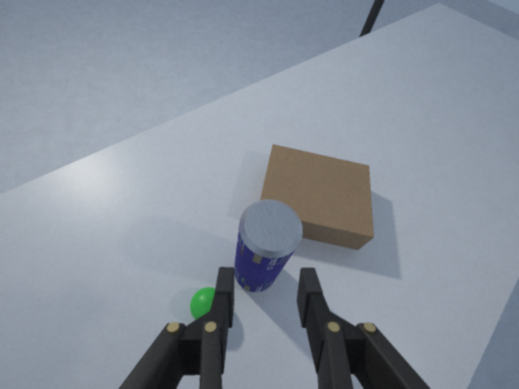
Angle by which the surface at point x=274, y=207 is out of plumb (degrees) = 90°
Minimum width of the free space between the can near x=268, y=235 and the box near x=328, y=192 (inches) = 1.3in
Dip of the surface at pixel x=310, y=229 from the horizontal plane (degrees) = 90°
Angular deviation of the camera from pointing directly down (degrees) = 33°
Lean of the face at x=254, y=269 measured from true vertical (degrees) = 0°
